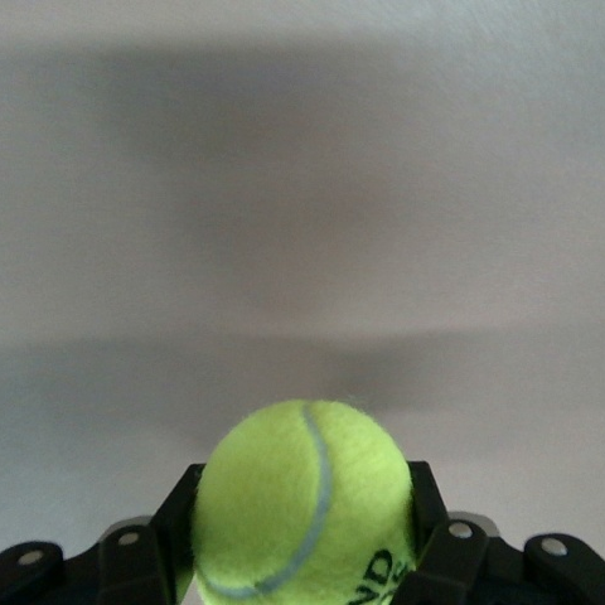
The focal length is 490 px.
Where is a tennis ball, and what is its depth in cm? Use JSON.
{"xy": [303, 507], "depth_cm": 11.3}
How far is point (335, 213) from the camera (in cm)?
16.0
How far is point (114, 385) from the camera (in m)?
0.192
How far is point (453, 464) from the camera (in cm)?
20.9
